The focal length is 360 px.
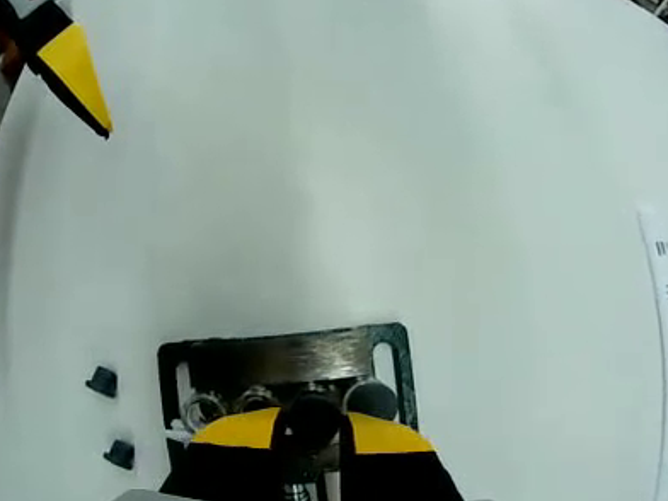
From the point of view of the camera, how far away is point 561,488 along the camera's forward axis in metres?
0.180

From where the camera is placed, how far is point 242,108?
0.755 feet

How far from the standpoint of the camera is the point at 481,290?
21.2 centimetres

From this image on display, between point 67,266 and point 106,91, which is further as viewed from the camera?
point 106,91

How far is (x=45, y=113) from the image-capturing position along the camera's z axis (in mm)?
216

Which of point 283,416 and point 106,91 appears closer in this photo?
point 283,416

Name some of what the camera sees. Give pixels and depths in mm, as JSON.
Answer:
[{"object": "dark rubber stopper", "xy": [307, 420], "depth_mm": 114}]

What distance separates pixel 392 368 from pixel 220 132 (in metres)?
0.184

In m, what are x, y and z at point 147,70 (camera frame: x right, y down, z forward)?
(-0.146, -0.143, 0.234)

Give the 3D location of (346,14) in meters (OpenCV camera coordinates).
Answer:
(0.015, -0.205, 0.267)

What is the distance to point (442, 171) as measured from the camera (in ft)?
0.760

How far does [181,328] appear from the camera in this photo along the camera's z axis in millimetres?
189

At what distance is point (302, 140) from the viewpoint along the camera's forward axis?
227 mm

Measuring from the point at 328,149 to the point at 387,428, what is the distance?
0.584 feet

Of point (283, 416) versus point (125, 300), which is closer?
point (283, 416)

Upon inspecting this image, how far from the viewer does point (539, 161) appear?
0.804ft

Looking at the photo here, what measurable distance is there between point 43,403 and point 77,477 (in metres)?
0.054

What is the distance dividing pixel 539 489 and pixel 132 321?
0.291 m
